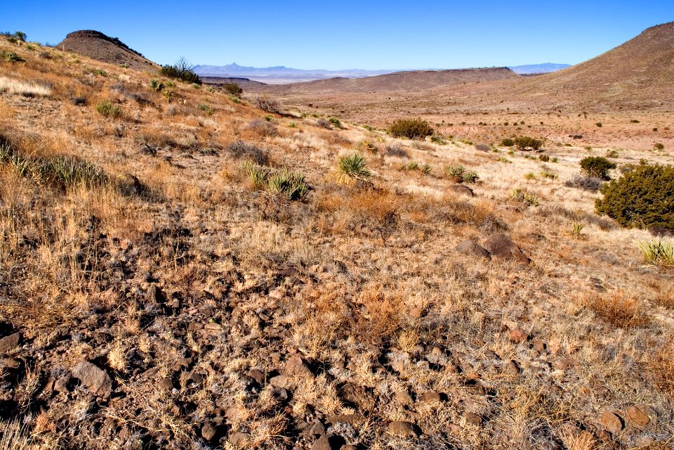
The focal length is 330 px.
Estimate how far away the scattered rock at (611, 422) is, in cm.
288.1
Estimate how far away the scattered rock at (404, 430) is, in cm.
266.6
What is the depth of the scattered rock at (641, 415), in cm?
295.9
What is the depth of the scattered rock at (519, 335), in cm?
401.6
